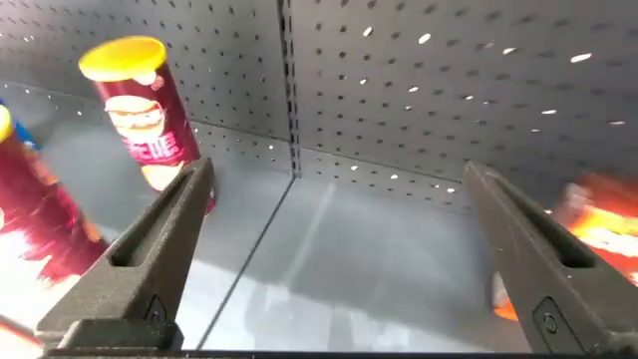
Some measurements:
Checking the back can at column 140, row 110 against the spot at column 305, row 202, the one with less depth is the back can at column 140, row 110.
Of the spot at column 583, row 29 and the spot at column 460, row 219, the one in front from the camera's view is the spot at column 583, row 29.
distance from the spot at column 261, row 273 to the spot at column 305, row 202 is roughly 4.7in
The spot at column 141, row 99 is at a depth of 11.4in.
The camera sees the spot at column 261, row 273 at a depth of 15.0in.
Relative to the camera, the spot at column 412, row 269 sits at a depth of 15.2in.
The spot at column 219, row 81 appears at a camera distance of 15.8in.
